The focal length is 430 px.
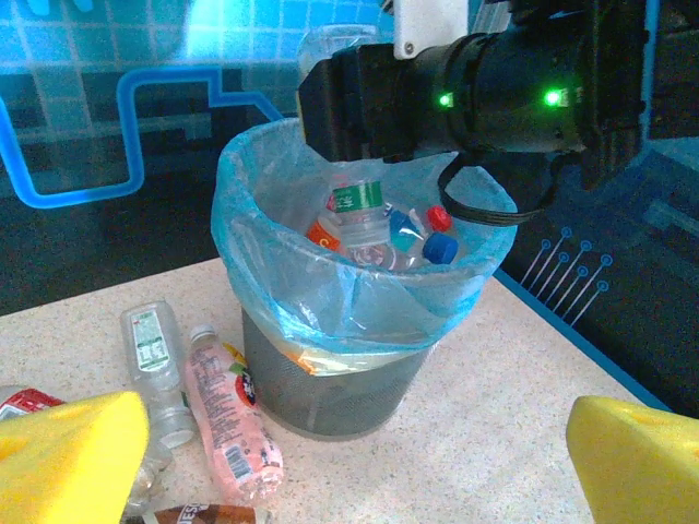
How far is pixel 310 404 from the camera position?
0.432 metres

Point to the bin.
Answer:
(268, 272)

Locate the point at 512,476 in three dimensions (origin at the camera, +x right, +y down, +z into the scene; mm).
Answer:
(191, 251, 492)

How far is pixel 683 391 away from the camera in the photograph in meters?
0.606

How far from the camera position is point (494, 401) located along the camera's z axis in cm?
56.8

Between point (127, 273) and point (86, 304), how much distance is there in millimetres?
64

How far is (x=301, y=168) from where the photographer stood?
1.573 ft

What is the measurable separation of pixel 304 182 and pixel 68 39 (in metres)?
0.265

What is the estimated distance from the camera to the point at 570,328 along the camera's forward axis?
71.6 cm

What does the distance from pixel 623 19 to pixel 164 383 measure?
0.477 meters

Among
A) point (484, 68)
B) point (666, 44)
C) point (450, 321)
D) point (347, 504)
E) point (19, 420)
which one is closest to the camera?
point (19, 420)

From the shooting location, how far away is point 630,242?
2.002 ft

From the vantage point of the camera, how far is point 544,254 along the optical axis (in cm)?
72.8

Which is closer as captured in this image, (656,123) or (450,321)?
(656,123)

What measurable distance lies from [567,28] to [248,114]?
0.466 m

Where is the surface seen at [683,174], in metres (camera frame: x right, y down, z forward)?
(0.427, -0.112, 0.538)

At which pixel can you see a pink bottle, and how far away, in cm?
[233, 413], 42.9 cm

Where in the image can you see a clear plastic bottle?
[356, 203]

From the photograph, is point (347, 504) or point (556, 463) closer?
point (347, 504)

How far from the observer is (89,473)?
0.076 metres
